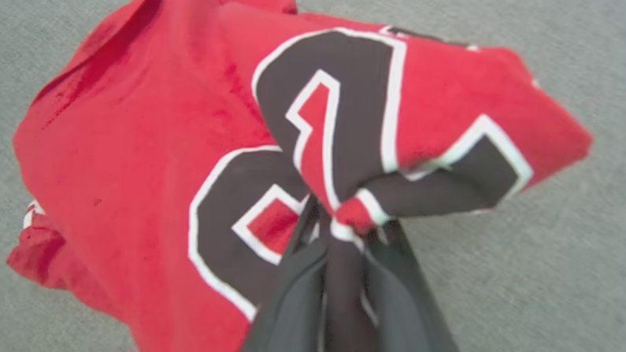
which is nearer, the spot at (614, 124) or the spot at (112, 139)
spot at (112, 139)
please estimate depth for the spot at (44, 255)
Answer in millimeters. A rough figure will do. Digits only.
189
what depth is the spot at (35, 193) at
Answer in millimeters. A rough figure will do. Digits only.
173
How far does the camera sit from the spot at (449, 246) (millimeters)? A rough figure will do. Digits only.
179
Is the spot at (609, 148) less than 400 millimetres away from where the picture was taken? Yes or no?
yes
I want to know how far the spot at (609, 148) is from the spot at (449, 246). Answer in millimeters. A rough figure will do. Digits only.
103
